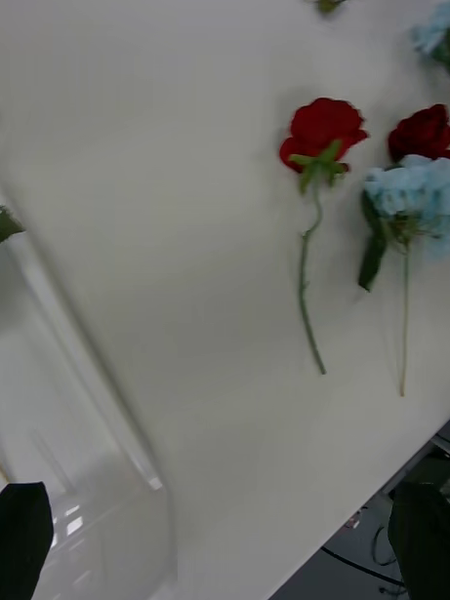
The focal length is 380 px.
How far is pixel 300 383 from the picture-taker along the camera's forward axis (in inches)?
17.99

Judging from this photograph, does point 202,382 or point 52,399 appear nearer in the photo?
point 52,399

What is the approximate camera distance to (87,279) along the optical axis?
35.4 centimetres

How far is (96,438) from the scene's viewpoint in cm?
34.8

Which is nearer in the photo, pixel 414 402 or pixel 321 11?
pixel 321 11

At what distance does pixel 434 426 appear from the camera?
1.847 ft

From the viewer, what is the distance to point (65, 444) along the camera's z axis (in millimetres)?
337

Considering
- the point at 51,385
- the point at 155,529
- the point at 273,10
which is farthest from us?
the point at 273,10

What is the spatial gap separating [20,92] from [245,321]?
0.302m

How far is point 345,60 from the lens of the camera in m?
0.484

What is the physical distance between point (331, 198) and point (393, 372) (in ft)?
0.826

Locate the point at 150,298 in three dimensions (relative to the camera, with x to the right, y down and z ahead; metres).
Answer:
(-0.073, -0.002, 0.379)

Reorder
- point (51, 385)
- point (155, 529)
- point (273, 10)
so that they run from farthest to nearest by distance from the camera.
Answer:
point (273, 10)
point (155, 529)
point (51, 385)

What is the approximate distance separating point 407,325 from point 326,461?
0.721 feet

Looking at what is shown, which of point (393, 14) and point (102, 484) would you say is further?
point (393, 14)

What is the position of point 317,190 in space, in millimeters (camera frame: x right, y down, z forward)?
(112, -133, 465)

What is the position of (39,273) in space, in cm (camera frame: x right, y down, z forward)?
(-14.7, -2.1, 30.1)

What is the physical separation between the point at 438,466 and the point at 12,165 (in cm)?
83.4

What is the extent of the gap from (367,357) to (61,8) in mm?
503

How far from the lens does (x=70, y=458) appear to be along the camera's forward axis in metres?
0.339

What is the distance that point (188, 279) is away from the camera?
1.300ft

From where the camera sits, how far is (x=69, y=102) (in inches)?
13.65

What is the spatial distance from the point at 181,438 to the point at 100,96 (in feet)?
1.132
